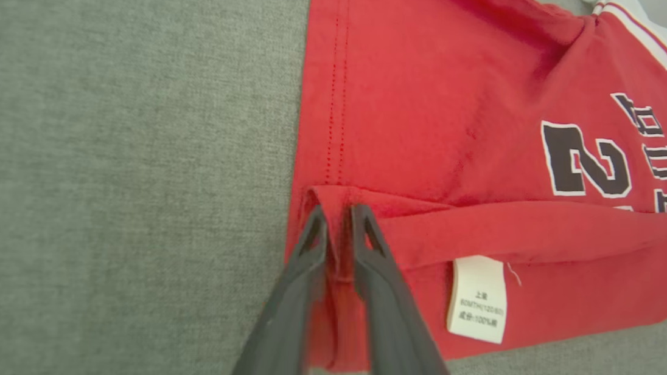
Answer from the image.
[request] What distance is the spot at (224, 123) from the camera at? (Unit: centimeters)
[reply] roughly 10.2 cm
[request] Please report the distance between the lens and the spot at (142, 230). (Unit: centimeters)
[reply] roughly 8.9 cm
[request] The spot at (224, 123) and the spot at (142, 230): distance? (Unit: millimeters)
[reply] roughly 42 mm
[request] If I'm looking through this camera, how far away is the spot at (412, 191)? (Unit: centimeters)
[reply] roughly 11.9 cm
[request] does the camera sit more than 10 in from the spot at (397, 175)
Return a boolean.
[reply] false
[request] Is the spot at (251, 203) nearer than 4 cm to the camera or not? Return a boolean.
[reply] false
